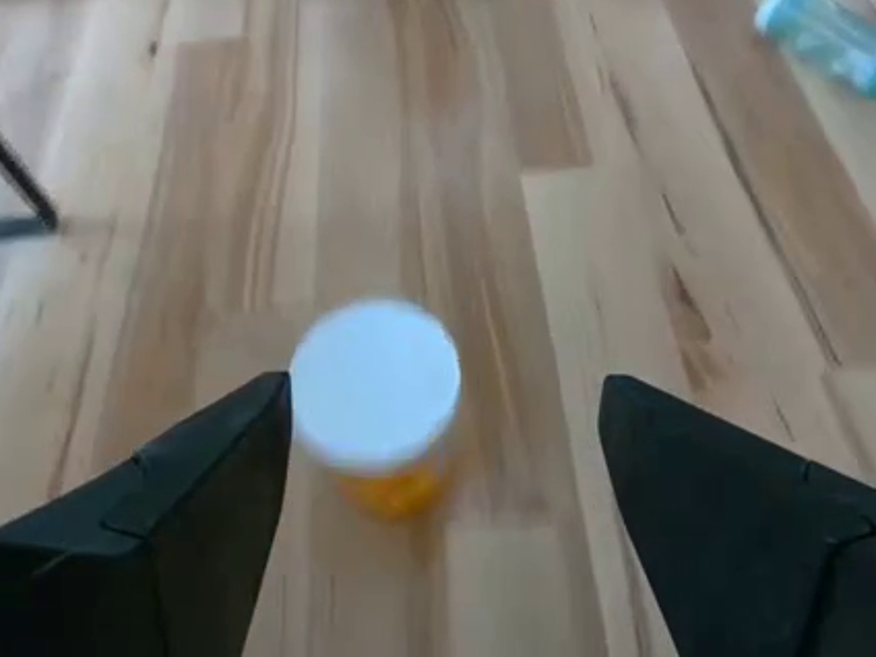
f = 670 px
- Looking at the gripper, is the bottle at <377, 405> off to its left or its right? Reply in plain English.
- left
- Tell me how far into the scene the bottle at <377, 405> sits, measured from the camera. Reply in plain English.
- It's roughly 16.9 centimeters from the lens.
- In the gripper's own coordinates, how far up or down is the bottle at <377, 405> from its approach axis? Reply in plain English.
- Move 2.9 centimeters down.
